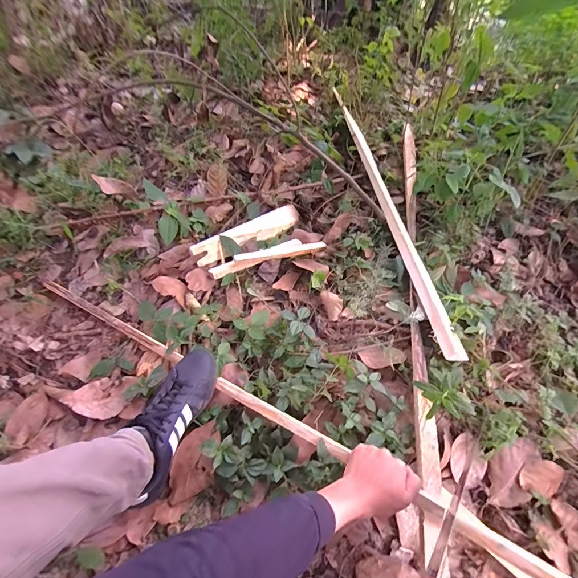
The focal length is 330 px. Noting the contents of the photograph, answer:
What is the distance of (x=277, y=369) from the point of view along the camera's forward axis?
2.333ft

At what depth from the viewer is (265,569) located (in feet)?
1.019

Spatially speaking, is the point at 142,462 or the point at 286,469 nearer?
the point at 142,462

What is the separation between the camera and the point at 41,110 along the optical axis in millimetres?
1193

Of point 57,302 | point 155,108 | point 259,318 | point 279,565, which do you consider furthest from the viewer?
point 155,108

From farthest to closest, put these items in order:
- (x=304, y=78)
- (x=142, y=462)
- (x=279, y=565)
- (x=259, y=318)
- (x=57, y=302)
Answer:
1. (x=304, y=78)
2. (x=57, y=302)
3. (x=259, y=318)
4. (x=142, y=462)
5. (x=279, y=565)

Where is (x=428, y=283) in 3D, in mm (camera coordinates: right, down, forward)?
(319, -14, 760)

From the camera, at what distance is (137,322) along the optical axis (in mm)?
773

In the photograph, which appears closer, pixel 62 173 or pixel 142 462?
pixel 142 462

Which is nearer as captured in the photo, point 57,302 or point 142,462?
point 142,462

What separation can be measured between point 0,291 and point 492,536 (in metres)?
1.108

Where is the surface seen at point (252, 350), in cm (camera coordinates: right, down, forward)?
(-7.7, 13.2, 70.7)

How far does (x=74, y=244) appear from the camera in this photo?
857 mm

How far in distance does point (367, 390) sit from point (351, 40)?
4.930 ft

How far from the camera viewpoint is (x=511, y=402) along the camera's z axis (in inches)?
25.42

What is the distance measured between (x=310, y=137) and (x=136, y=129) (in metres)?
0.567

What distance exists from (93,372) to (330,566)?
0.578 m

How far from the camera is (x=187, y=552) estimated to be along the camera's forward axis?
27.6 cm

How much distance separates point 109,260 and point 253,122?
2.566 feet

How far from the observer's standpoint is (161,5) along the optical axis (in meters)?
1.766

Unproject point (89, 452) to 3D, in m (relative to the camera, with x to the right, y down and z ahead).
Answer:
(-0.237, 0.194, 0.394)

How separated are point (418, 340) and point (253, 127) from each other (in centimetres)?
98.0

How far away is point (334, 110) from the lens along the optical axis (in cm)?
135.1
